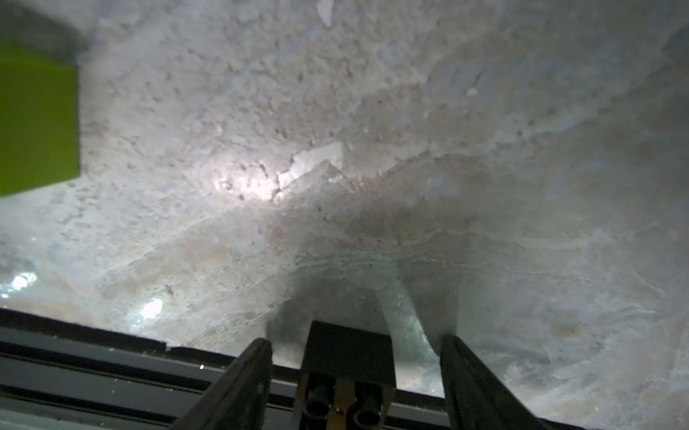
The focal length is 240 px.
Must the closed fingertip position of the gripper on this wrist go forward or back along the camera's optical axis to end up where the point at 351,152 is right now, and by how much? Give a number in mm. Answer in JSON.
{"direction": "back", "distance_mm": 21}

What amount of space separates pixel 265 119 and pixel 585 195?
10.4 cm

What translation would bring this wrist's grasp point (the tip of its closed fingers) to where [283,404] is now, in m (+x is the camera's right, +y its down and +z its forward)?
(-0.033, 0.034, 0.019)

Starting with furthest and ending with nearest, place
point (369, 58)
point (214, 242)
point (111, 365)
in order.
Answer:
1. point (111, 365)
2. point (214, 242)
3. point (369, 58)

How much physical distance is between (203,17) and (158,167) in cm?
4.3

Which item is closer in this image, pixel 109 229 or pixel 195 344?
pixel 109 229

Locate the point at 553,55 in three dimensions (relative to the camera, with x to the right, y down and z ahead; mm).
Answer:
(55, -40, 65)

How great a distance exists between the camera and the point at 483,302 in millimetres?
97

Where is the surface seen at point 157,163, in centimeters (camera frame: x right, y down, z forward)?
(-6.0, -1.4, 7.5)

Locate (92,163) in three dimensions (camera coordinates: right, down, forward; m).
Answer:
(-0.080, -0.014, 0.075)

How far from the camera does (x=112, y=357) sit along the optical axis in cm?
10.4

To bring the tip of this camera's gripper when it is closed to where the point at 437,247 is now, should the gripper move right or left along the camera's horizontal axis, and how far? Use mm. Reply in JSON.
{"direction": "right", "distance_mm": 30}

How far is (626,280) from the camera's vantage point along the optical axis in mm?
92

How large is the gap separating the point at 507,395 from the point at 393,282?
44 millimetres

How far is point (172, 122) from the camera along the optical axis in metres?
0.071

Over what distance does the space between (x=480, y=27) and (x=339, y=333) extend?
104 mm

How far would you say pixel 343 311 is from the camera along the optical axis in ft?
0.321

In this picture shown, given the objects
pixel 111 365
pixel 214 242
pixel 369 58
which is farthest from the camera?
pixel 111 365

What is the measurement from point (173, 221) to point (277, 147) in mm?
44

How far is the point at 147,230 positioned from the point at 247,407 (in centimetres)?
6.7

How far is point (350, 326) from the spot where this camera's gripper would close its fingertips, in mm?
8

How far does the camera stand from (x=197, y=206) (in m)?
0.080

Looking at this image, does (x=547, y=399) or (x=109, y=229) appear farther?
(x=547, y=399)

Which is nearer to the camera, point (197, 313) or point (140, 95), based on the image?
point (140, 95)

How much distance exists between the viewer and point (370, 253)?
8.8cm

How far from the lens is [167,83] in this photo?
0.221 ft

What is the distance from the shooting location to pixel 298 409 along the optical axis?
0.090m
